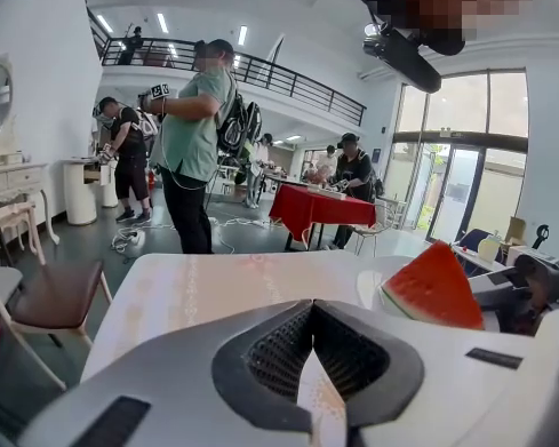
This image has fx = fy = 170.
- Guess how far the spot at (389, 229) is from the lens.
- I'd say 386.4 cm.
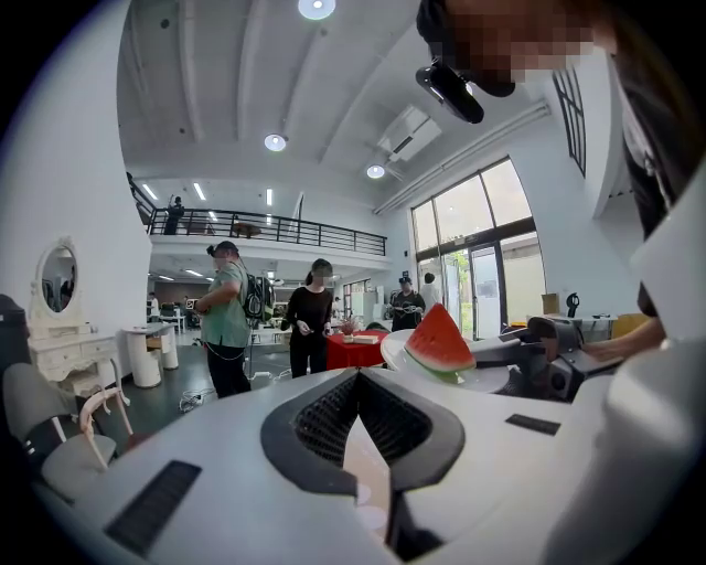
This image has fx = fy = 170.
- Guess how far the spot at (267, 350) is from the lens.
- I'd say 361.9 cm.
